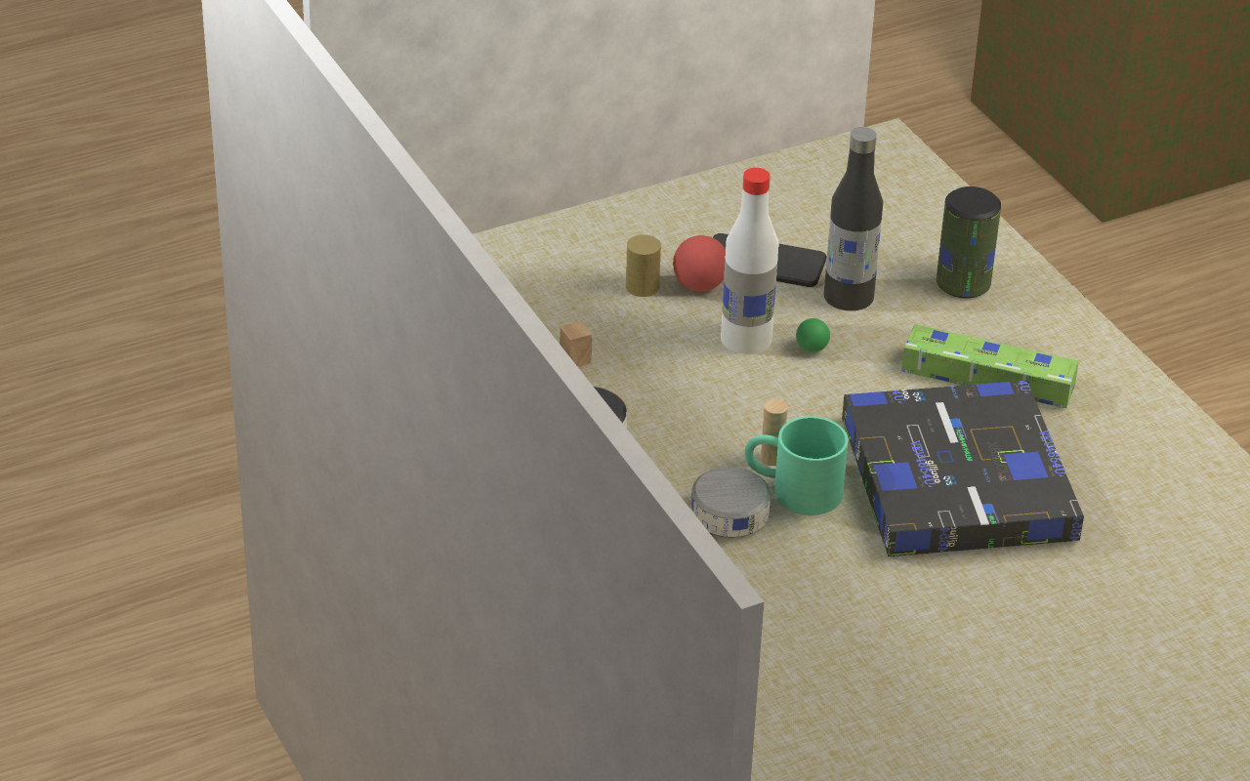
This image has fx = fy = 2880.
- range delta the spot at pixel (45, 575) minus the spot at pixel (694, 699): 5.3 ft
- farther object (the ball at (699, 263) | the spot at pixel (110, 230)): the spot at pixel (110, 230)
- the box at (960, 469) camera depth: 10.3 ft
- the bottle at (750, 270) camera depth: 10.7 ft
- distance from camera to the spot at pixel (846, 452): 10.2 ft
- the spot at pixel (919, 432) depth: 10.4 ft
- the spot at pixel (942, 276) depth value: 11.3 ft
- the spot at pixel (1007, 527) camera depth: 10.1 ft
